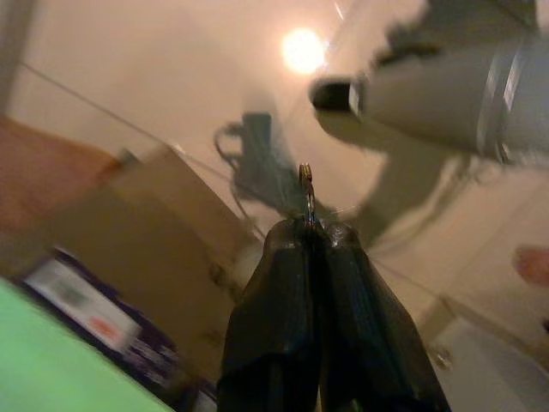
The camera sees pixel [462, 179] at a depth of 826 millimetres.
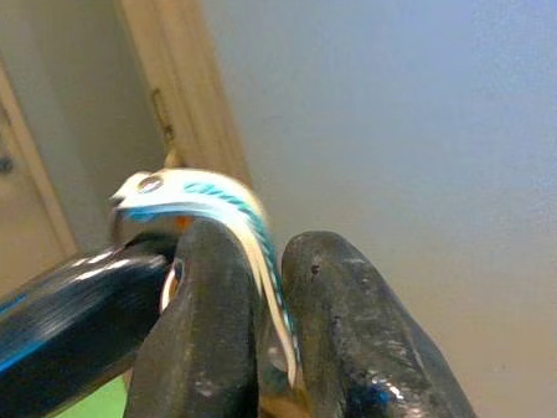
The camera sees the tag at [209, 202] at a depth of 112 millimetres.
